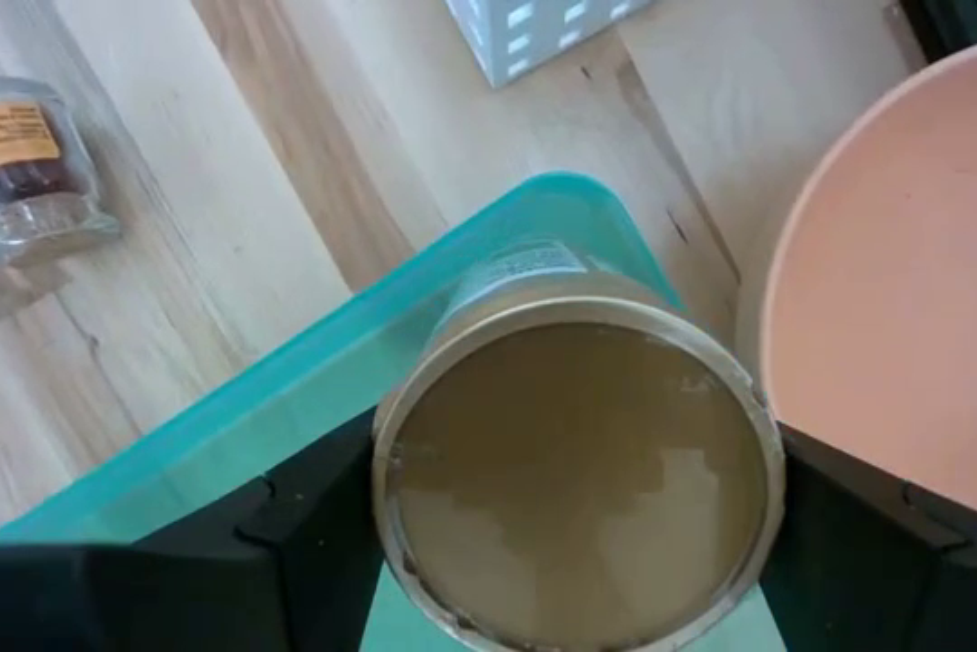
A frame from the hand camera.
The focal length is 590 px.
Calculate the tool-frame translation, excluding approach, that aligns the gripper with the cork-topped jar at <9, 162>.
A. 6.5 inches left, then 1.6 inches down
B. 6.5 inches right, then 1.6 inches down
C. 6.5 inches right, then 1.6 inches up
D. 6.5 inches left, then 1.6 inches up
D.
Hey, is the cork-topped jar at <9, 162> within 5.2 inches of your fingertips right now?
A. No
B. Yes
A.
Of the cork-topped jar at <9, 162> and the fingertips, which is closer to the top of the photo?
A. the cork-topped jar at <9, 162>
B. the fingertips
A.
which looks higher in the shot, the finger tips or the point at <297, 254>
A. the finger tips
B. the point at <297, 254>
B.
